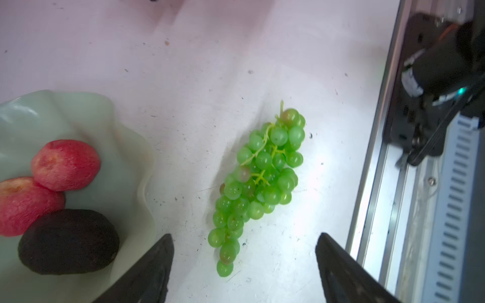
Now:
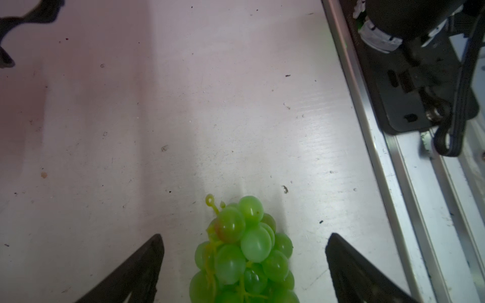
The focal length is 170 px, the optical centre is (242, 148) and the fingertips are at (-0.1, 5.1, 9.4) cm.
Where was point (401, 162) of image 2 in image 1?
[383, 162]
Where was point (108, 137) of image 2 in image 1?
[218, 45]
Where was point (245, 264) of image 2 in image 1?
[286, 141]
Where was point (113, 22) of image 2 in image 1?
out of view
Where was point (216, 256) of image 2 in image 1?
[274, 130]
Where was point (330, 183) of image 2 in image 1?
[338, 147]
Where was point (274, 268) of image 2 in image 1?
[293, 160]
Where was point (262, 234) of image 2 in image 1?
[302, 131]
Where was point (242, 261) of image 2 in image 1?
[286, 139]
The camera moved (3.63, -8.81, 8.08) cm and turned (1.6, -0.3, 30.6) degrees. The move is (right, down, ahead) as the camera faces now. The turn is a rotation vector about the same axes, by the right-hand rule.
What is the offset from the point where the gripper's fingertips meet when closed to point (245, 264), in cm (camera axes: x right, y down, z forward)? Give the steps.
In image 1: (286, 141)
Lens distortion: small
Without the rotation = (286, 141) rotated by (-1.6, 0.3, -30.6) degrees = (278, 124)
Parallax in y = 124 - 264 = -140 px
Pixels from centre = 124 - 148 = -24 px
Depth = (focal length · move down - pixels from centre · move ahead) / parallax = (170 · (-8.81) - (-24) · 8.08) / (-140) = (-1497.7 - (-193.92)) / (-140) = -1303.78 / (-140) = 9.3 cm
Right of the camera ≈ 0.2 cm
Down from the camera ≈ 6.0 cm
Offset = (right, down, depth) - fingertips = (0.2, 6.0, 9.3) - (-0.1, 5.1, 9.4) = (0.3, 0.9, -0.1) cm
Between the fingers? yes
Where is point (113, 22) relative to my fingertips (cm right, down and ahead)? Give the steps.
In image 1: out of view, so can't triangulate
Depth by eye ≈ 19.9 cm
Right of the camera ≈ -15.2 cm
Down from the camera ≈ -13.9 cm
Offset = (right, down, depth) - fingertips = (-15.2, -13.9, 19.9) - (-0.1, 5.1, 9.4) = (-15.1, -19.0, 10.5) cm
Between the fingers? no
